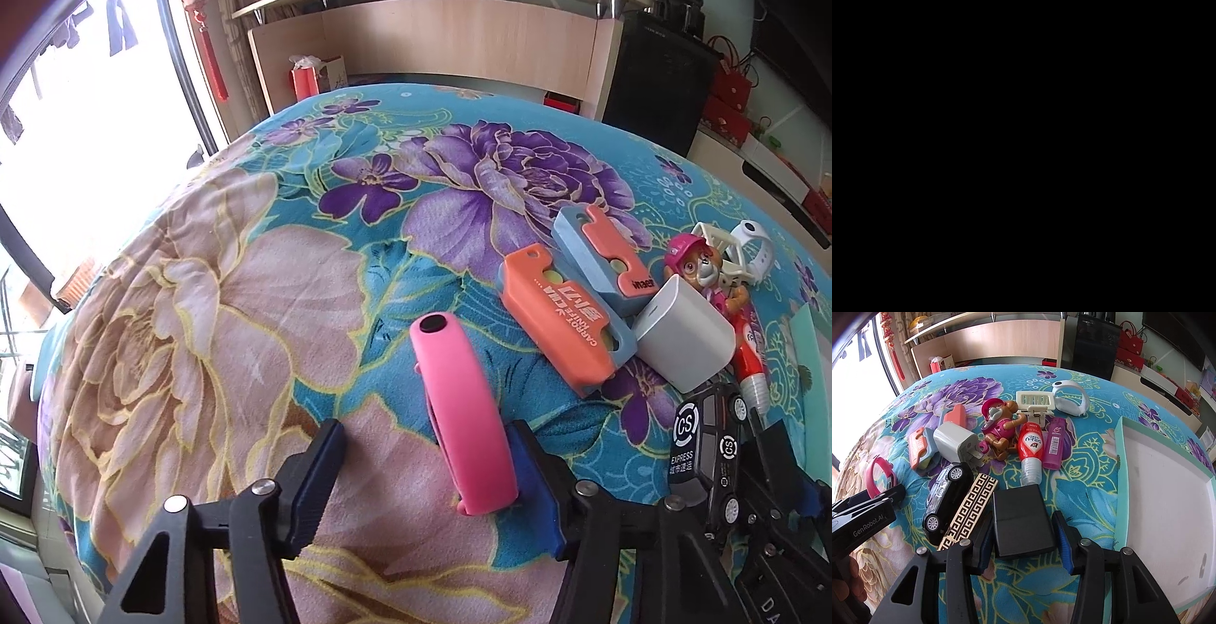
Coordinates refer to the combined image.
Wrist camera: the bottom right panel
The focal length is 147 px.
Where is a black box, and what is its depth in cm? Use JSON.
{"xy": [1021, 521], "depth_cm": 9.6}
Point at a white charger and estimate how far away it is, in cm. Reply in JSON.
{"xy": [954, 442], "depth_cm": 11.7}
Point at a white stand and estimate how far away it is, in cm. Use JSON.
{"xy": [1036, 403], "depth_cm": 17.4}
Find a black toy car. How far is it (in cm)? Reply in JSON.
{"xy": [947, 490], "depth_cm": 10.2}
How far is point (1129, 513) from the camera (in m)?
0.115
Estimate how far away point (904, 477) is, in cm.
14.2
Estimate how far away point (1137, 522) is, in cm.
10.9
